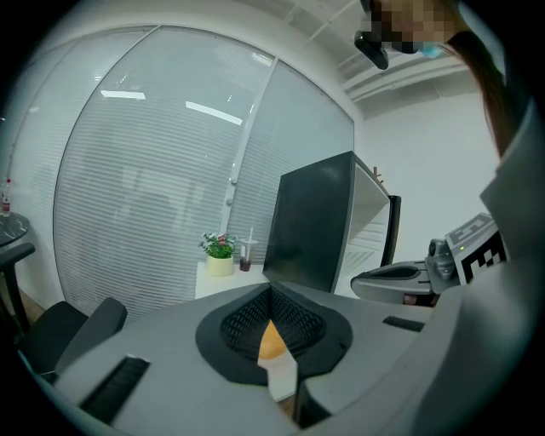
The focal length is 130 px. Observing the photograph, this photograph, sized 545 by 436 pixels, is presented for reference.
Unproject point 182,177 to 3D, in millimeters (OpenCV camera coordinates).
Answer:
(-421, -187, 514)

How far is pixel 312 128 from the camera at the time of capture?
852mm

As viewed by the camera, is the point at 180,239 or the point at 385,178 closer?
the point at 180,239

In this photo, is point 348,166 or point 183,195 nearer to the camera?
point 348,166

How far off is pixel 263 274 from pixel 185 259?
394mm

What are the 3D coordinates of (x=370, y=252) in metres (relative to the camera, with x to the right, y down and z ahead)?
(0.450, 0.161, 0.496)

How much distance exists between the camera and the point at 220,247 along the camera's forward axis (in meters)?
0.496

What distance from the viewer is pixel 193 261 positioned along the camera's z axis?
1.842 feet

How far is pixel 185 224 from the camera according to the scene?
537mm

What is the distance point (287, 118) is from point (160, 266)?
3.768 feet

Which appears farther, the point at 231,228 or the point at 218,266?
the point at 231,228

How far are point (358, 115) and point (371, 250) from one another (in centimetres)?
174.5

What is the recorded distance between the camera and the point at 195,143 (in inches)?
20.50

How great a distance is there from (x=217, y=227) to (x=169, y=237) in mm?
240

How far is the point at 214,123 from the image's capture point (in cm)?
54.6

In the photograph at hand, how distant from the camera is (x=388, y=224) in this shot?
1.508 ft

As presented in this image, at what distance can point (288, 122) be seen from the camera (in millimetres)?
750
